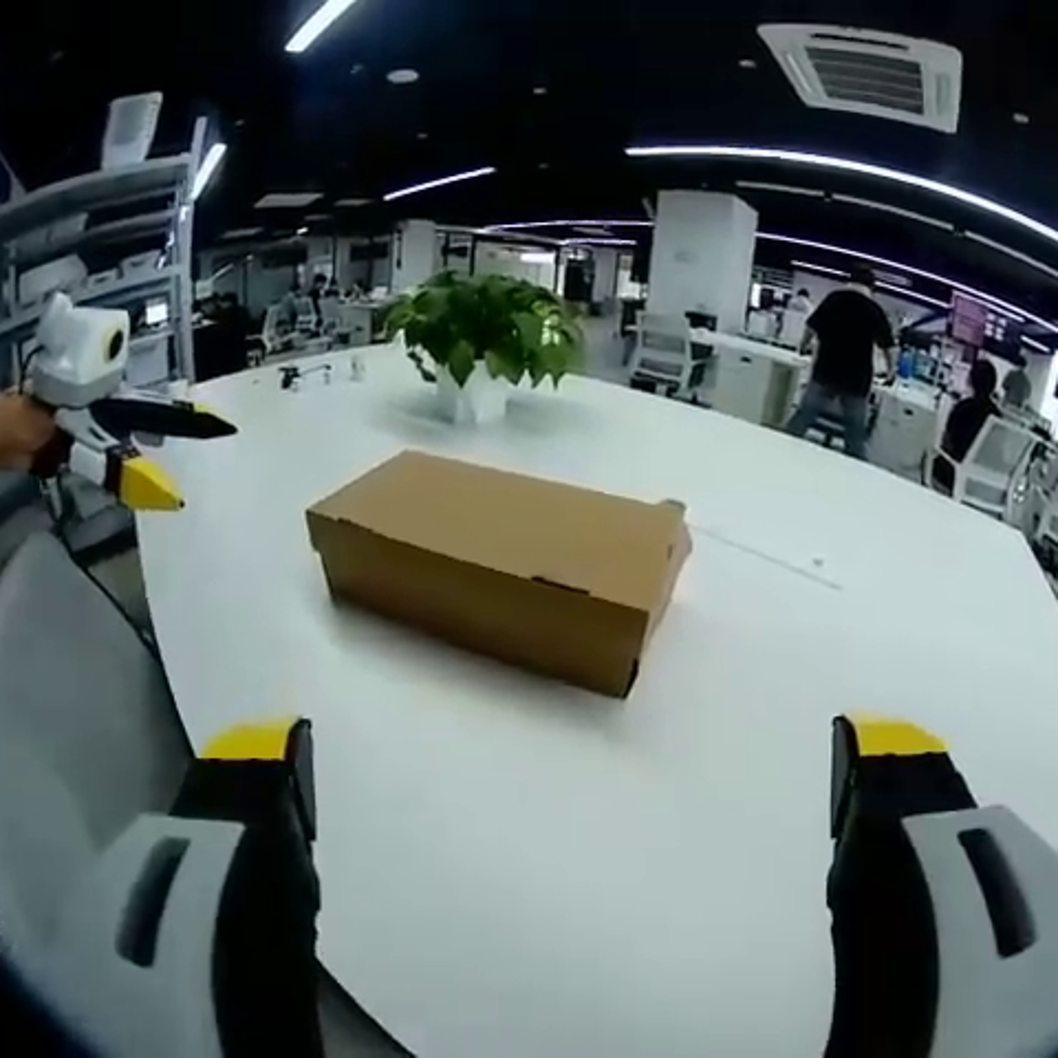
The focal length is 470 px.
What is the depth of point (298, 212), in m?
4.847
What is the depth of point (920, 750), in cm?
6.4
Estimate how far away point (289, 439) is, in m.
0.757
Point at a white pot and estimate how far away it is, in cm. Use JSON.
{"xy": [477, 402], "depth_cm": 84.4}
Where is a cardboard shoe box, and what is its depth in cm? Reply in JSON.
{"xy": [541, 574], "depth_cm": 30.8}
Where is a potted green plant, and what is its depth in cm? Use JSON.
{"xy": [477, 331], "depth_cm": 74.1}
